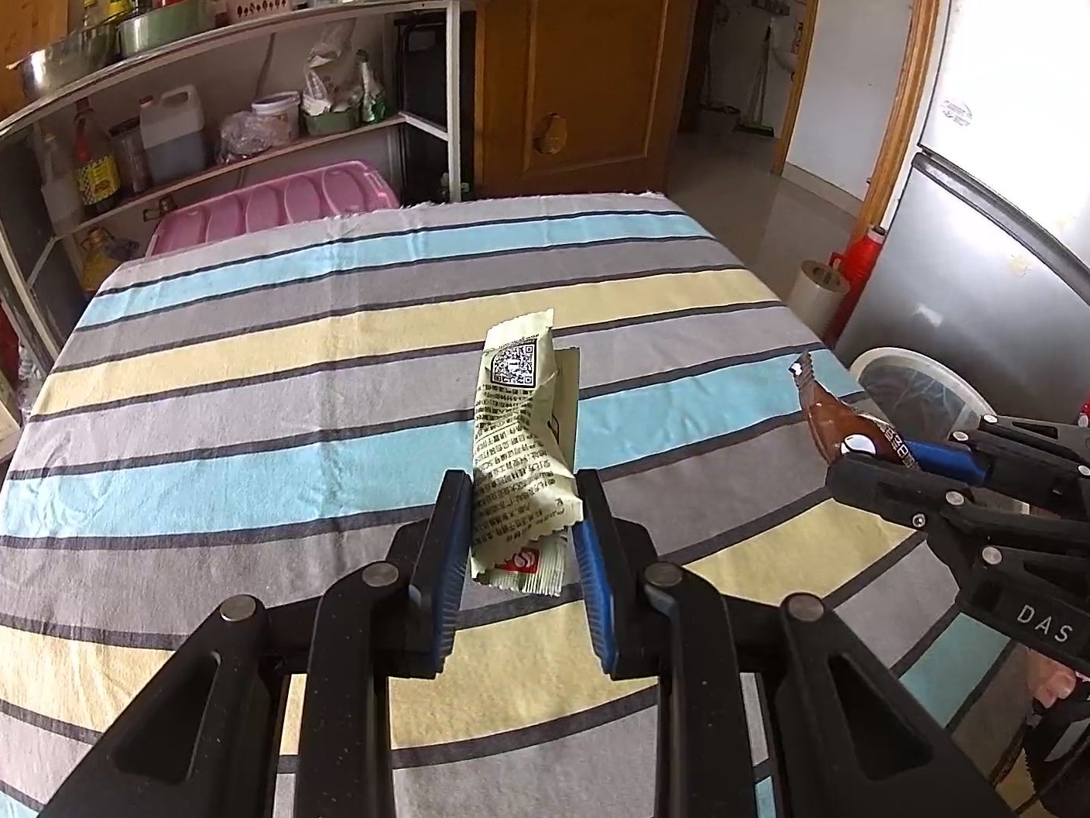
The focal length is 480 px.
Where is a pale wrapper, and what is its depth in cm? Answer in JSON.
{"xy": [527, 501], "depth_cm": 11.0}
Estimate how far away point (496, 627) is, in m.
0.161
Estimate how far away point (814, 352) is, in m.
0.291
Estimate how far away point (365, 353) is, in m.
0.269
